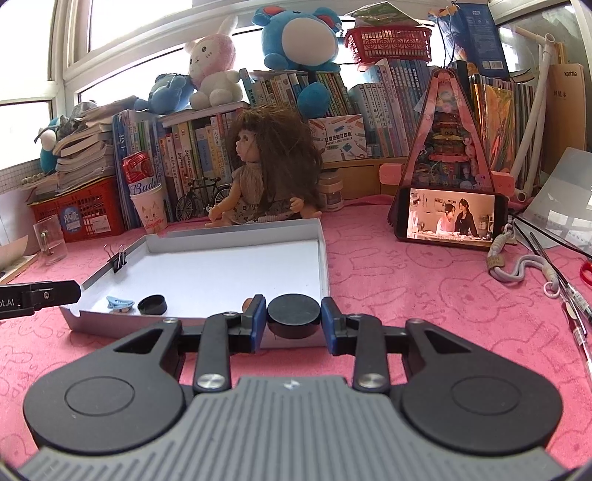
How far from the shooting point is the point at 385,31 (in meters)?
0.489

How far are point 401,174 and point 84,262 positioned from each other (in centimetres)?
63.0

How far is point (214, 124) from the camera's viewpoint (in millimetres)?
587

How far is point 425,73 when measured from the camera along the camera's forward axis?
51.7cm

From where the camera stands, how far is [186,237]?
43.2 cm

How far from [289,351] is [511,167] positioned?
2.100 ft

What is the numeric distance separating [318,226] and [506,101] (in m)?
0.551

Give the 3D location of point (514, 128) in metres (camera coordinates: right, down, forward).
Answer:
(0.522, -0.254, 0.457)

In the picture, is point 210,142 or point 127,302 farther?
point 210,142

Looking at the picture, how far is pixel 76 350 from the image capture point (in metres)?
0.209

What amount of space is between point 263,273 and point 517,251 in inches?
13.88

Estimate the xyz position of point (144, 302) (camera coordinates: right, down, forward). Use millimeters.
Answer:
(-169, 76, 274)

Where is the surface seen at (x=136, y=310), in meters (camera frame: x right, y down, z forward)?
(-0.183, 0.087, 0.277)

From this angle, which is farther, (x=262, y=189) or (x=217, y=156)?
(x=217, y=156)

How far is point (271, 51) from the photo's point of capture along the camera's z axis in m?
0.535

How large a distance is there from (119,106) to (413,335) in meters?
0.768

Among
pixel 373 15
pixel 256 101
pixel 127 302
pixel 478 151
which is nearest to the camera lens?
pixel 127 302

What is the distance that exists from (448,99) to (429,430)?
0.401 metres

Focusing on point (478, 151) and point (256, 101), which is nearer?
point (478, 151)

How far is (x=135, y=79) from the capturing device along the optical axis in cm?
69.8

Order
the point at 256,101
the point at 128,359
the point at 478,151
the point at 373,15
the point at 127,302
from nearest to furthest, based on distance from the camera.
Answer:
the point at 128,359 < the point at 127,302 < the point at 478,151 < the point at 373,15 < the point at 256,101

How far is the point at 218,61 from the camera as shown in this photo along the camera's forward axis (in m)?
0.577

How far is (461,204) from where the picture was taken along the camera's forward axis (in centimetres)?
33.2
